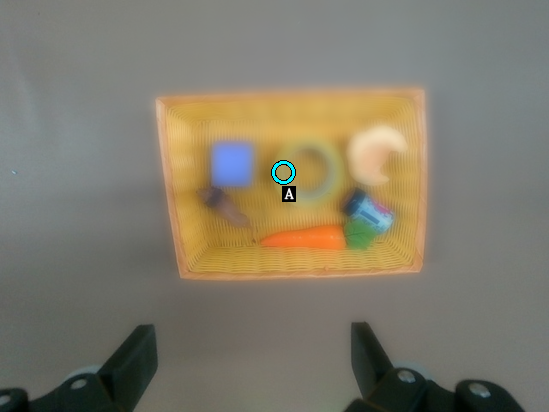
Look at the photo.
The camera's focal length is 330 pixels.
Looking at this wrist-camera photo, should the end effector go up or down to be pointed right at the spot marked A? up
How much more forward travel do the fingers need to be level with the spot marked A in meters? 0.368
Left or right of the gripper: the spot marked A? right
